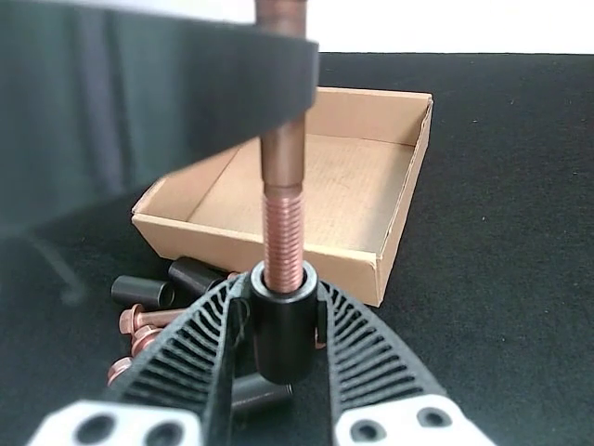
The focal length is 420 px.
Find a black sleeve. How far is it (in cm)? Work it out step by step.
Location: (281, 325)
Edge pixels: (252, 324), (316, 324)
Apparent size = 316 - 252 = 64 px
Physical size ≈ 1.8 cm
Distance from the camera = focal length × physical size / apparent size = 420 × 1.8 / 64 = 11.8 cm
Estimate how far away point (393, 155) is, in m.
0.326
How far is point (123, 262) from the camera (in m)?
0.300
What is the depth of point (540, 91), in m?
0.363
